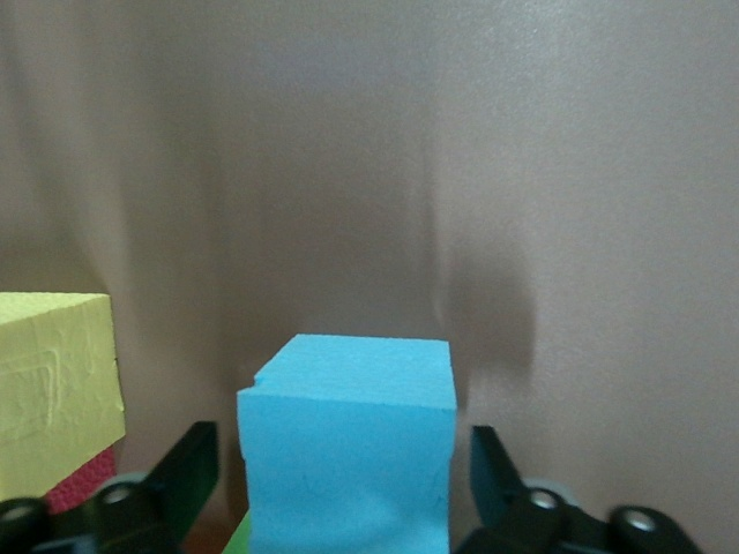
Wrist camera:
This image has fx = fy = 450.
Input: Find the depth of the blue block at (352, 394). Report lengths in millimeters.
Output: 118 mm
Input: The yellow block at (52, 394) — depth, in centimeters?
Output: 15.6 cm
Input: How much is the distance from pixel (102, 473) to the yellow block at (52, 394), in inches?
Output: 2.2 in
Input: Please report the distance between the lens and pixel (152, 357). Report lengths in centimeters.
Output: 18.5 cm
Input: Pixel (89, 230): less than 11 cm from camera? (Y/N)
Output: N
